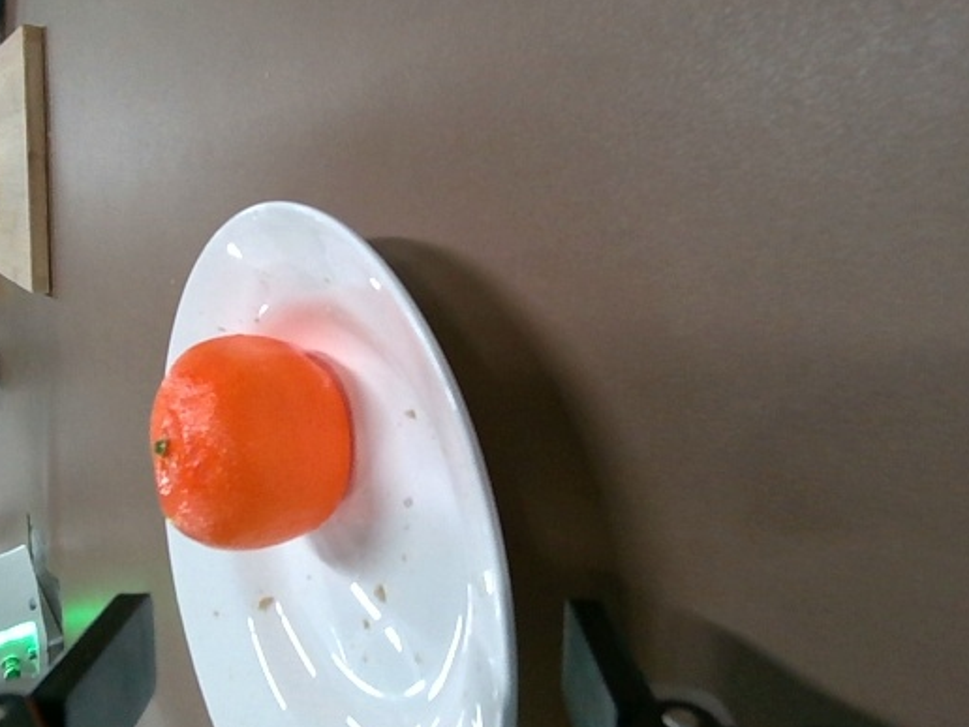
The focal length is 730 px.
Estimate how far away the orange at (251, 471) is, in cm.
24.0
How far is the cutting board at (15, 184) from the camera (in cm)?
69.8
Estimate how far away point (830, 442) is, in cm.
13.2
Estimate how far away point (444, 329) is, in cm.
22.0
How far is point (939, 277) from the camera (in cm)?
11.7
